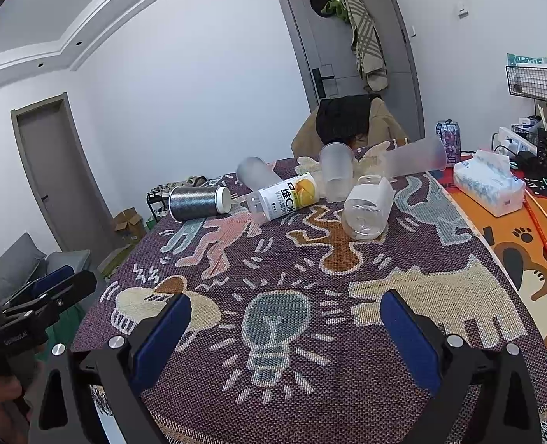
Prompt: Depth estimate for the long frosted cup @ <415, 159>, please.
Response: About 451 mm.

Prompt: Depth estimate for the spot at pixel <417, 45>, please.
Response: About 1096 mm.

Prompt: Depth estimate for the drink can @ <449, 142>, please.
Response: About 424 mm.

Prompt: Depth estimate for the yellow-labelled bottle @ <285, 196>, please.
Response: About 430 mm.

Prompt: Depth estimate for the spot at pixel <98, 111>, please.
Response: About 1842 mm.

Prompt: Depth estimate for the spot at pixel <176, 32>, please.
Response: About 1420 mm.

